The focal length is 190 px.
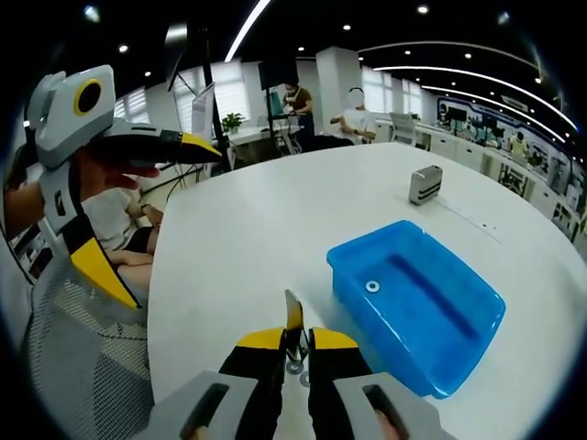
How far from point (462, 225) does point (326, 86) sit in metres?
3.806

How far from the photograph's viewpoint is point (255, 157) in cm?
263.5

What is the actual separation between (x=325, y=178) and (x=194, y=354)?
46.4cm

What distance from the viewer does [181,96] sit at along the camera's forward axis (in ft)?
9.381

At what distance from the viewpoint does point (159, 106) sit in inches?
108.63

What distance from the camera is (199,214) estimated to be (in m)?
0.392

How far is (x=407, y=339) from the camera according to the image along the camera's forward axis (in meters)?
0.141

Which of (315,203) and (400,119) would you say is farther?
(400,119)

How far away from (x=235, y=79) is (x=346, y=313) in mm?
4731

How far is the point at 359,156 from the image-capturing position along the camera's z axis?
26.01 inches

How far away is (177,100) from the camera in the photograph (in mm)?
2875

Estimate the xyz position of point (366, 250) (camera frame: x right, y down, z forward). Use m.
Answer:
(0.075, 0.019, 0.199)

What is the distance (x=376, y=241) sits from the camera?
199 mm

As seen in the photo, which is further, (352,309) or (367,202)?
(367,202)

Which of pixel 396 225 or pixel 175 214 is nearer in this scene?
pixel 396 225

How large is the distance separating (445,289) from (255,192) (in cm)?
42.0

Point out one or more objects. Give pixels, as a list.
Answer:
- tweezers (292,314)
- blue container (459,316)

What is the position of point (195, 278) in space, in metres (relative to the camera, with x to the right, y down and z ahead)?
(-0.139, 0.063, 0.238)
